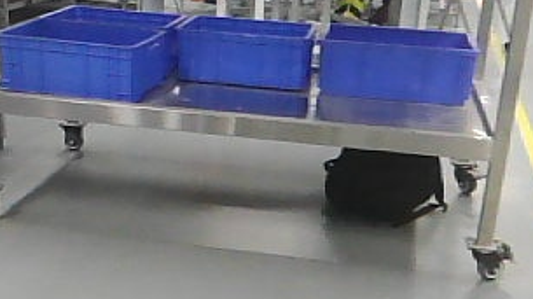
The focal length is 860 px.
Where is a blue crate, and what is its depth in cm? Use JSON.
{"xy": [231, 51], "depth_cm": 255.5}
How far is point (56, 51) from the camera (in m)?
2.335
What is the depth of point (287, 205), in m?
2.690
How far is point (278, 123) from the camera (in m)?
2.227
